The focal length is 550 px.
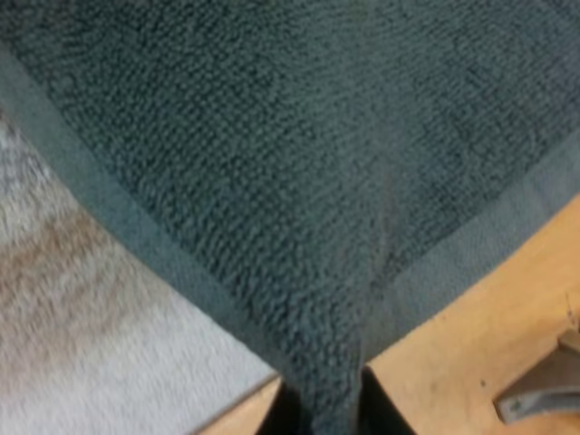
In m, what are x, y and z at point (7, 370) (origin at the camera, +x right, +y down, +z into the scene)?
(-0.097, 0.047, 0.183)

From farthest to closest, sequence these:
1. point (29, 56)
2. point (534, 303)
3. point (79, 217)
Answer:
point (534, 303) → point (79, 217) → point (29, 56)

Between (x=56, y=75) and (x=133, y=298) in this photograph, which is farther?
(x=133, y=298)

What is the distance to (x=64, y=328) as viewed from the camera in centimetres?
18.7

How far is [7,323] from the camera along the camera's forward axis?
0.586 feet

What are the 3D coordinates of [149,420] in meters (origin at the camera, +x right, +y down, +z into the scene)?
(-0.059, 0.075, 0.214)

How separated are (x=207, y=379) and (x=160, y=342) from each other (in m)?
0.03

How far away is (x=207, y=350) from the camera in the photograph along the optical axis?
0.21 meters

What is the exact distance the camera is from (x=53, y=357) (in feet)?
0.62

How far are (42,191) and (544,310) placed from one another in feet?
0.86

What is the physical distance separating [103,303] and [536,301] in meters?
0.23

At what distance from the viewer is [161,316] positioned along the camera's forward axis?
0.20 metres

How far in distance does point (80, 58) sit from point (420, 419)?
24.7cm

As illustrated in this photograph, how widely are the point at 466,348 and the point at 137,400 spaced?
0.17 metres

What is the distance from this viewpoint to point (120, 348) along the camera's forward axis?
0.20 m

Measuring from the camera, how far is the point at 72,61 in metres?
0.12

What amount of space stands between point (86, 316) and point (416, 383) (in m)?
0.17

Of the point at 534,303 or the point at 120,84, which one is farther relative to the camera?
the point at 534,303

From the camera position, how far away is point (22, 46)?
0.371ft

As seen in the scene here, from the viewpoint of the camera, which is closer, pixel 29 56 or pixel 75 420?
pixel 29 56

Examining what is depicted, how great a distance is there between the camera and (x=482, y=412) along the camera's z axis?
315mm

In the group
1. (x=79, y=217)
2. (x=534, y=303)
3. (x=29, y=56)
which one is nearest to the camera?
(x=29, y=56)

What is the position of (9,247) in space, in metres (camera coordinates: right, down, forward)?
(-0.091, 0.006, 0.172)
